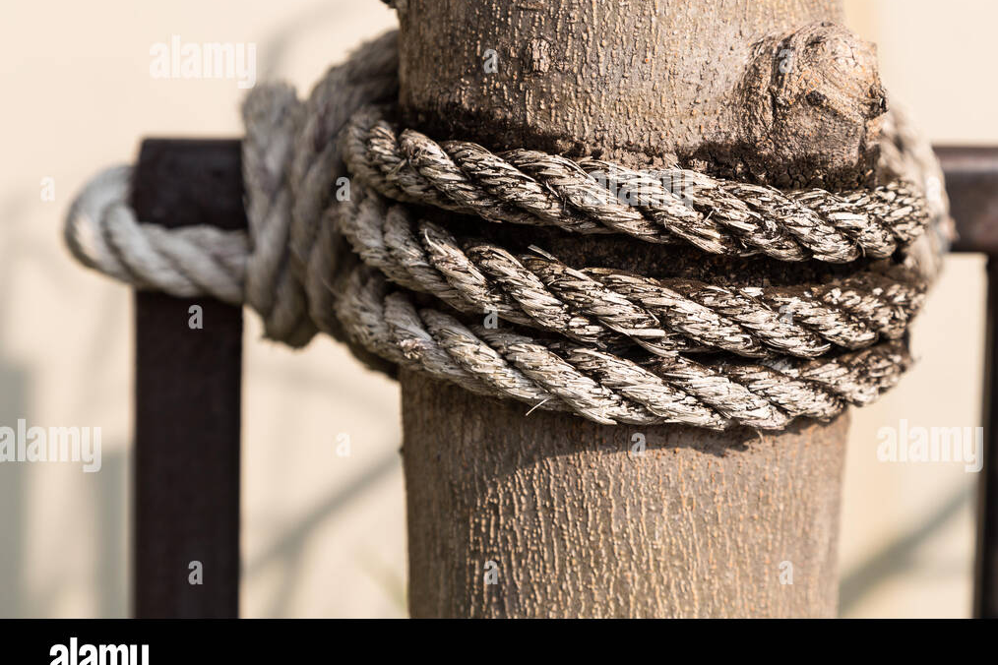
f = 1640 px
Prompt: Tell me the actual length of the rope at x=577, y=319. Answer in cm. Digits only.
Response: 18.3

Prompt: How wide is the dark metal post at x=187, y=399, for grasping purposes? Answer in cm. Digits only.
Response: 2.6

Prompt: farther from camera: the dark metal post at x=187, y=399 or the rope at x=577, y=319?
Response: dark metal post

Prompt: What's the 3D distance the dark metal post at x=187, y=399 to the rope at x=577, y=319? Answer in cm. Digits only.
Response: 13.9

